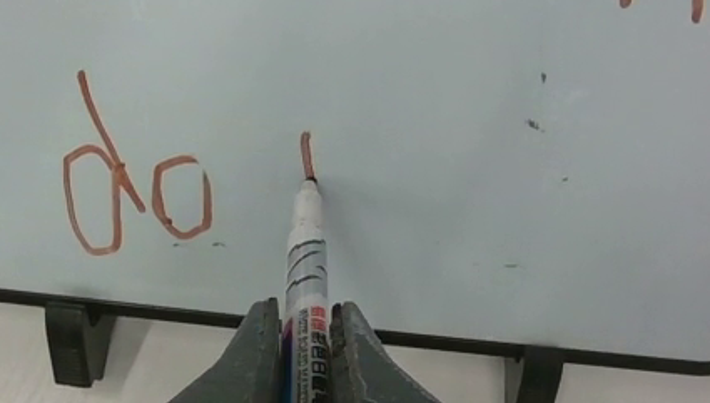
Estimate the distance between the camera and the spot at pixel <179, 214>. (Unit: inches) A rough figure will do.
9 in
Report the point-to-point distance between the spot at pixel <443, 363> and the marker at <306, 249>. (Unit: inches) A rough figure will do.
5 in
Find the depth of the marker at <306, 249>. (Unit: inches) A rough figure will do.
7 in
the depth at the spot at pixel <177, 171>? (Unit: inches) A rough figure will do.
9 in
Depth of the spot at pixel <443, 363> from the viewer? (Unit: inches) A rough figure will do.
11 in
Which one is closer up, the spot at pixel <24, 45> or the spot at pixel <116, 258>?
The spot at pixel <24, 45>
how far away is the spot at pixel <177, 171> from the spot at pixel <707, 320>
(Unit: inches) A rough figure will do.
7 in
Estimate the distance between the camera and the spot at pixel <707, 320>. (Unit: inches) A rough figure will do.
9 in
